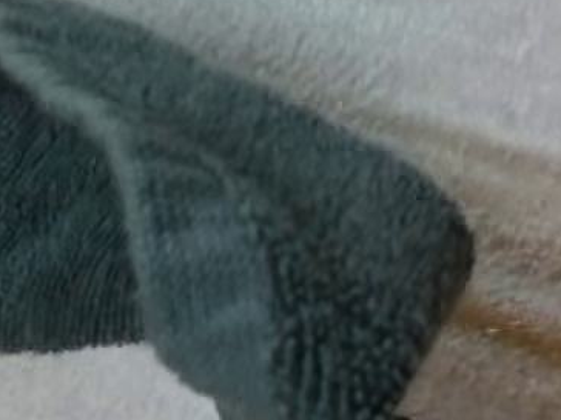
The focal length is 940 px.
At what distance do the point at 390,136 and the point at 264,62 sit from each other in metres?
0.08

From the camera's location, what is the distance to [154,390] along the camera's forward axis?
454 mm

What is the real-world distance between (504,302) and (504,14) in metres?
0.13

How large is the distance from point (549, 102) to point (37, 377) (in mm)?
281

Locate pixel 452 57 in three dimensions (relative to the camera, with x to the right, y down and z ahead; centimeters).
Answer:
(7.9, -7.0, 43.1)

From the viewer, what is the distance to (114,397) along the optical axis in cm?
46.1

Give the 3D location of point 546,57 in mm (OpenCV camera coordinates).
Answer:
(118, -68, 417)

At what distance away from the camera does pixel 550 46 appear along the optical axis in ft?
1.37

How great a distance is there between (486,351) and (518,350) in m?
0.01

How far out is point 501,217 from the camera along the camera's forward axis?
0.41 metres

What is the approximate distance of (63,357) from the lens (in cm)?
47.4

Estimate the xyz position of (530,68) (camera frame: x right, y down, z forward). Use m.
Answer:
(0.112, -0.063, 0.418)

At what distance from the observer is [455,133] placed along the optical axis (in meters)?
0.42

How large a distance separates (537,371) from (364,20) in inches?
7.09

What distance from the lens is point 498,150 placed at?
0.42 m

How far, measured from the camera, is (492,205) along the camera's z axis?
0.41m

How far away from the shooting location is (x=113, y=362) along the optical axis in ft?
1.52
